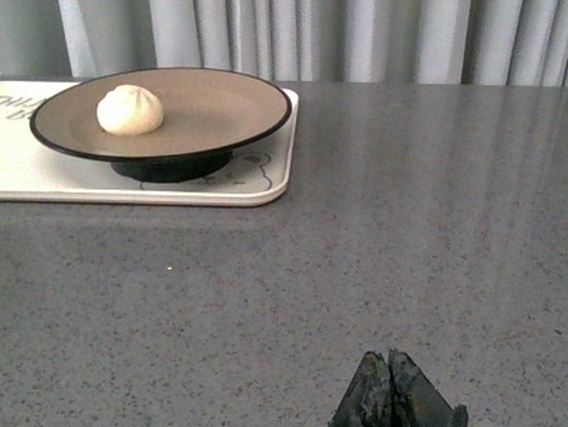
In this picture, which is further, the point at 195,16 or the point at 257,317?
the point at 195,16

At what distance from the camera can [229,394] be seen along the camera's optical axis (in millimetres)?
299

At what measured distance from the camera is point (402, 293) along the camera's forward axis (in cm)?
37.0

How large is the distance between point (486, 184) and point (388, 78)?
1.045 feet

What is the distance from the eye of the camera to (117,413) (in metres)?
0.291

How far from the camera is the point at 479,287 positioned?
1.224 feet

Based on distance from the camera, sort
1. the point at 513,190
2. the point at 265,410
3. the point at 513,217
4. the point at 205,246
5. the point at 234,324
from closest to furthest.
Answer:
the point at 265,410, the point at 234,324, the point at 205,246, the point at 513,217, the point at 513,190

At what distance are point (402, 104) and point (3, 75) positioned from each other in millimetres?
514

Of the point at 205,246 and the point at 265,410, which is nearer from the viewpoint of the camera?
the point at 265,410

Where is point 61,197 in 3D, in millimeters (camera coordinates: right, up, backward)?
(-180, 12, -481)

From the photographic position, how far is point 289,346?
0.329 meters

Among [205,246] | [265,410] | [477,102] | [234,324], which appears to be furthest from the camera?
[477,102]

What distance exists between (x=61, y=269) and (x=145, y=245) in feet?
0.192

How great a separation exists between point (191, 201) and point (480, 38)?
483 millimetres

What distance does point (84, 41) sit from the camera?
732 millimetres

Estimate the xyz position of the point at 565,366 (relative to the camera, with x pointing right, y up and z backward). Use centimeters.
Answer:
(15.8, -8.6, -30.8)

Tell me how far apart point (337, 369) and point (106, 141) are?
1.035 feet

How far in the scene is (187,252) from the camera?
416 mm

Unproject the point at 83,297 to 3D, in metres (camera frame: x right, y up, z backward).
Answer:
(-0.128, -0.054, -0.374)

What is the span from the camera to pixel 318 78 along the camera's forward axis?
775 millimetres

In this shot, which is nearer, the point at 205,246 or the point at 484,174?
the point at 205,246

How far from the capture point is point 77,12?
2.343 feet

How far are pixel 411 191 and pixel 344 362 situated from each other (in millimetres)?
219
